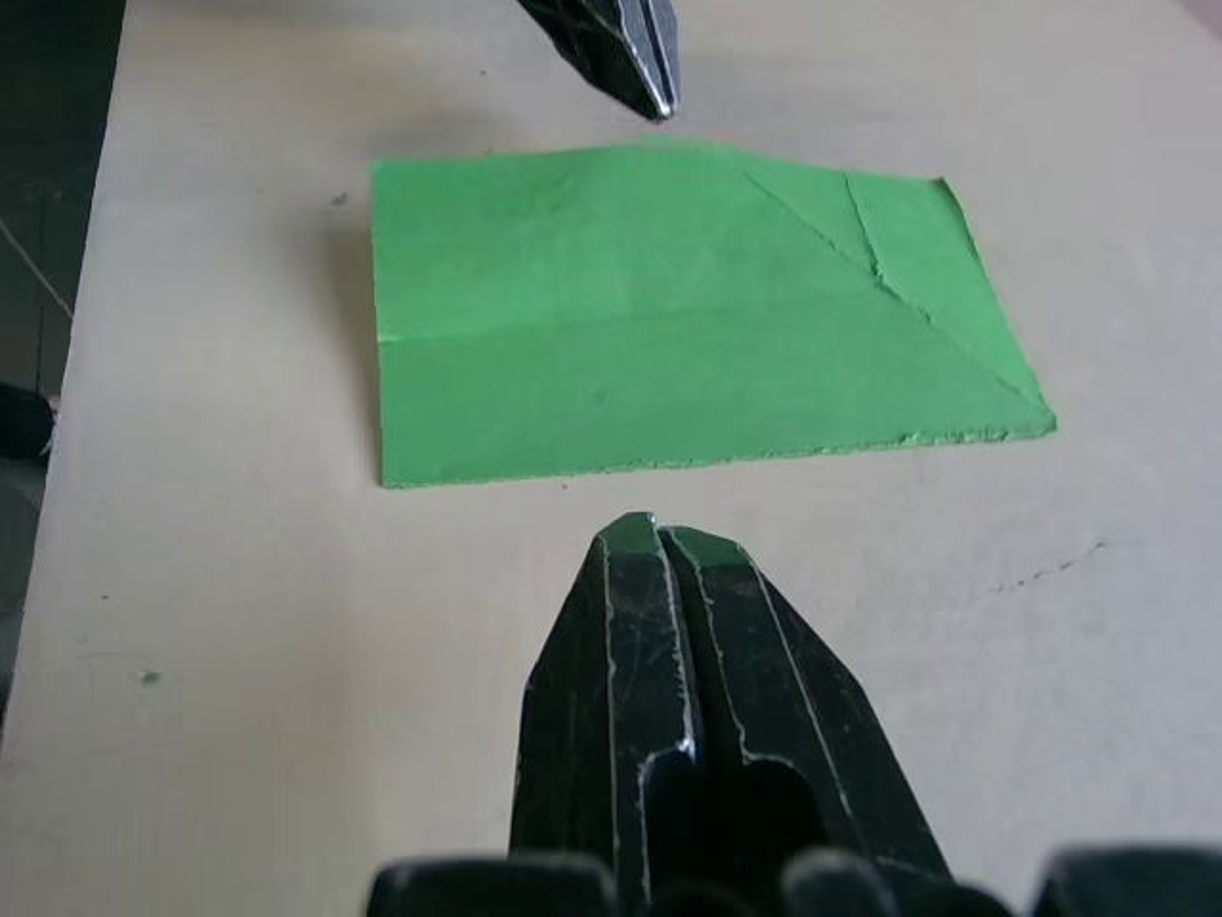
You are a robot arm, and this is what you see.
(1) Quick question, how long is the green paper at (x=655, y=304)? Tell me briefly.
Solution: My estimate is 0.148 m.
